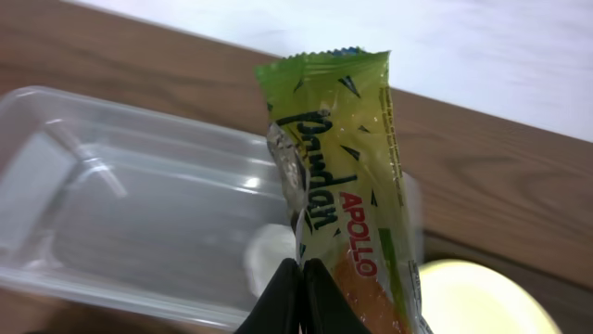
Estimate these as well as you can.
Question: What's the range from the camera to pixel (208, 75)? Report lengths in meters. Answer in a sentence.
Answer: The estimated depth of pixel (208, 75) from the camera is 0.395 meters.

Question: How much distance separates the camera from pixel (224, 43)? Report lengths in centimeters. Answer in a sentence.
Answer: The camera is separated from pixel (224, 43) by 42.4 centimeters.

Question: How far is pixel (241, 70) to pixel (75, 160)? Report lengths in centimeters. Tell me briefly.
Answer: Straight-line distance, pixel (241, 70) to pixel (75, 160): 22.1 centimeters.

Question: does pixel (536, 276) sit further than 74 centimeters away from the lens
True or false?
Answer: False

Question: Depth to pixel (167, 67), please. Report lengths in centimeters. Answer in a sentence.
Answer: Measured from the camera, pixel (167, 67) is 39.1 centimeters away.

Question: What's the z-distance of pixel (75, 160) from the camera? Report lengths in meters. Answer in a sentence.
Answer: From the viewpoint of this photo, pixel (75, 160) is 0.300 meters away.

